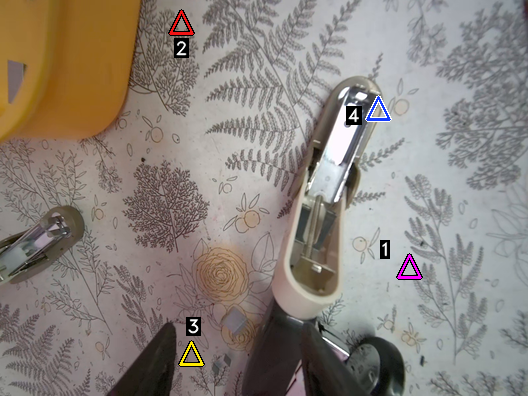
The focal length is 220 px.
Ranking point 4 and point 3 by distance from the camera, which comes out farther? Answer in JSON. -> {"estimate": "point 3"}
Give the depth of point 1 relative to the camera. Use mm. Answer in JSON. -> {"estimate_mm": 140}
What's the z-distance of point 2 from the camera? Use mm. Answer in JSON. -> {"estimate_mm": 132}
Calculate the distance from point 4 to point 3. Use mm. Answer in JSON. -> {"estimate_mm": 195}
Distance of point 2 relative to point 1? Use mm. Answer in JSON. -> {"estimate_mm": 192}
